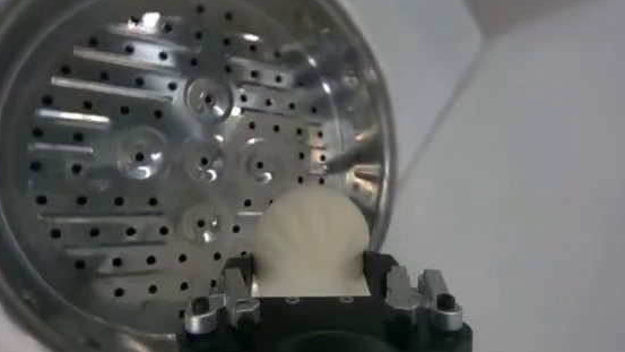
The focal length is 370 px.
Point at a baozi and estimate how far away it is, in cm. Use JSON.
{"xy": [310, 241], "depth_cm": 23.3}
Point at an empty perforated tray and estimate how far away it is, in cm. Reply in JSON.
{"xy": [172, 164], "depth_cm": 29.9}
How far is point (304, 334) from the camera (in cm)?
13.8
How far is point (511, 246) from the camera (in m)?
0.428
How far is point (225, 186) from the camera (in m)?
0.322
